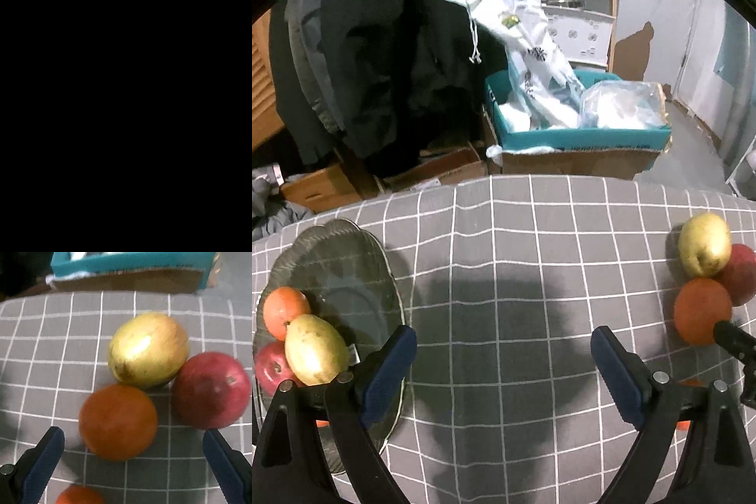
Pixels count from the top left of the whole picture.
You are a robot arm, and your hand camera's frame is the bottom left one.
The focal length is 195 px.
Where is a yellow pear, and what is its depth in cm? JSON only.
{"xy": [148, 350], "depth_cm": 14.7}
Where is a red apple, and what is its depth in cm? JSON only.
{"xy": [211, 390], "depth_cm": 13.8}
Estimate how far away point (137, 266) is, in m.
0.348
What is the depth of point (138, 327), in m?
0.150
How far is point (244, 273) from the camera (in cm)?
81.6
